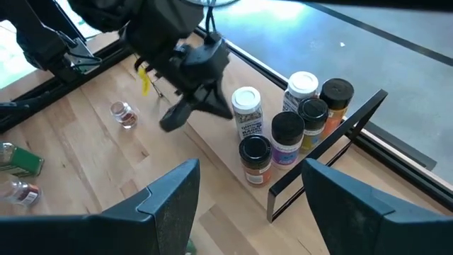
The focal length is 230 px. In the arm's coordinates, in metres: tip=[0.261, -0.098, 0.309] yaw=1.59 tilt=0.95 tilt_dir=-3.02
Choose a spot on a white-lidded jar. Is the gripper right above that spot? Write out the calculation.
White-lidded jar: pixel (245, 98)
Where the gripper would land: (264, 246)
Error right in the image ≈ -0.009 m
Error up in the image ≈ 0.150 m
Image right, in the arm's axes = (cos(yaw), sin(yaw)) = (cos(1.59), sin(1.59)) = (-0.019, 1.000)
Image up, in the arm's axes = (-sin(yaw), cos(yaw)) = (-1.000, -0.019)
Move = error right * image right + error up * image up = -0.009 * (-0.019, 1.000) + 0.150 * (-1.000, -0.019) = (-0.150, -0.012) m
Goal = tip + move = (0.261, -0.098) + (-0.150, -0.012) = (0.111, -0.110) m
Distance to move = sqrt((-0.150)^2 + (-0.012)^2) = 0.150 m
Lined up (within 0.02 m)? 0.150 >= 0.02, so no
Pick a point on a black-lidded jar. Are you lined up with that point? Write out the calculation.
Black-lidded jar: pixel (288, 125)
Where the gripper would land: (264, 246)
Error right in the image ≈ 0.046 m
Error up in the image ≈ 0.133 m
Image right, in the arm's axes = (cos(yaw), sin(yaw)) = (cos(1.59), sin(1.59)) = (-0.019, 1.000)
Image up, in the arm's axes = (-sin(yaw), cos(yaw)) = (-1.000, -0.019)
Move = error right * image right + error up * image up = 0.046 * (-0.019, 1.000) + 0.133 * (-1.000, -0.019) = (-0.134, 0.043) m
Goal = tip + move = (0.261, -0.098) + (-0.134, 0.043) = (0.127, -0.055) m
Distance to move = sqrt((-0.134)^2 + 0.043^2) = 0.141 m
Lined up (within 0.02 m)? 0.141 >= 0.02, so no
